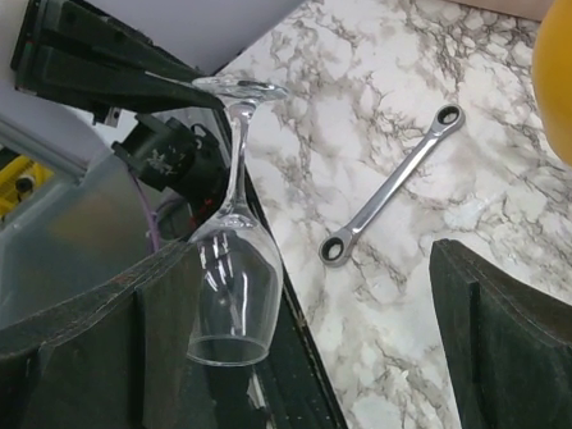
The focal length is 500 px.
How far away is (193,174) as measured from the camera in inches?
26.93

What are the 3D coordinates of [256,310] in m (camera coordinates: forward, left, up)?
(0.357, 0.020, -0.066)

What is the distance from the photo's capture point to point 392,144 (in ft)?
1.94

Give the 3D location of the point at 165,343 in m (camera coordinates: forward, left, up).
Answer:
(0.118, 0.027, -0.029)

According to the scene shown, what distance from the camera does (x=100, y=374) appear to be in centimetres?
8.7

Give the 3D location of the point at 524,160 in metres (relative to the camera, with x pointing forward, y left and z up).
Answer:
(0.484, -0.241, 0.054)

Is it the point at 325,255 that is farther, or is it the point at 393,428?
the point at 325,255

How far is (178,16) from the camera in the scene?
2.770 feet

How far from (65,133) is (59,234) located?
18.0 cm

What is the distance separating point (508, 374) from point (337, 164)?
555mm

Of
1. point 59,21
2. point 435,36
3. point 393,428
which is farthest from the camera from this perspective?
point 435,36

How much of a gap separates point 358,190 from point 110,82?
0.32m

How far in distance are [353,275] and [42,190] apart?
0.75 meters

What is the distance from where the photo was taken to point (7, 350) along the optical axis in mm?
76

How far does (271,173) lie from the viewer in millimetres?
687

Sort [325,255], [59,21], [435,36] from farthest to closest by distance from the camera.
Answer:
1. [435,36]
2. [325,255]
3. [59,21]

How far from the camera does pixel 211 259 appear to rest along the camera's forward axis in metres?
0.36

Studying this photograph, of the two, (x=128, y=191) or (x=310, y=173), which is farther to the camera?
(x=128, y=191)

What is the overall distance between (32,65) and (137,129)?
0.30 meters

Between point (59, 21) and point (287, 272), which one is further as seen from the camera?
point (287, 272)

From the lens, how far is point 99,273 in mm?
806

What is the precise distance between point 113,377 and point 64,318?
0.044 ft

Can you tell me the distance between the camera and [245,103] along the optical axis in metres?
0.37
